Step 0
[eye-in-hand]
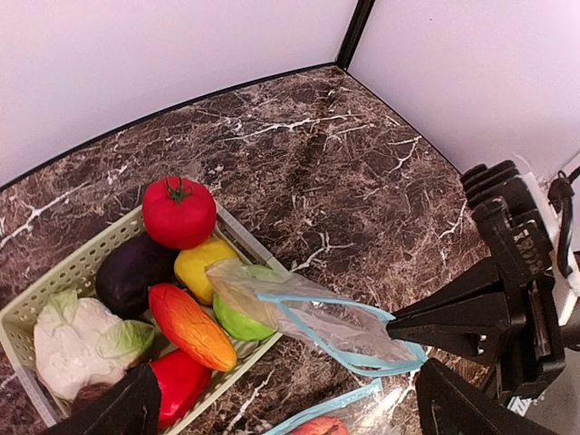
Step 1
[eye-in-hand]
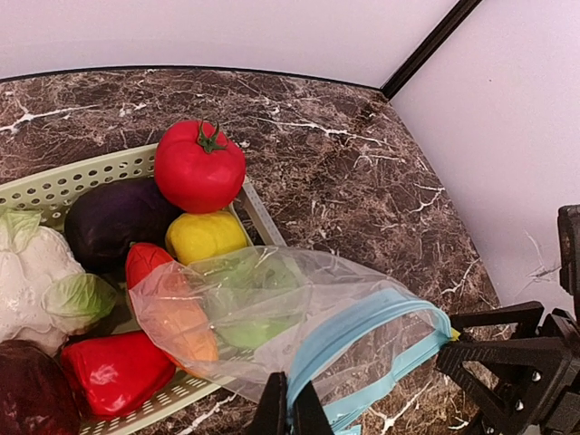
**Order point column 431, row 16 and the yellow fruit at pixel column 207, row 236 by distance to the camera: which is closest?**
The yellow fruit at pixel column 207, row 236.

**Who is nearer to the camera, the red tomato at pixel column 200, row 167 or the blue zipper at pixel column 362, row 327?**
The blue zipper.

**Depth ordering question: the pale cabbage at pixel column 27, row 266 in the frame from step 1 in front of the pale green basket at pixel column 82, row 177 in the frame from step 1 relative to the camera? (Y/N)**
Y.

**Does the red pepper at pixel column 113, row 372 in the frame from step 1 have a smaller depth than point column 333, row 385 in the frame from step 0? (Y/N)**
Y.

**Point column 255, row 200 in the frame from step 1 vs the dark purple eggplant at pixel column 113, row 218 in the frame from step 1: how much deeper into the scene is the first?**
5.9 cm.

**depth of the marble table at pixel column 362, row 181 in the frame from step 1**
50.3 cm.

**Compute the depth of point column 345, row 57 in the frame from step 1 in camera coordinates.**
62.0 cm.

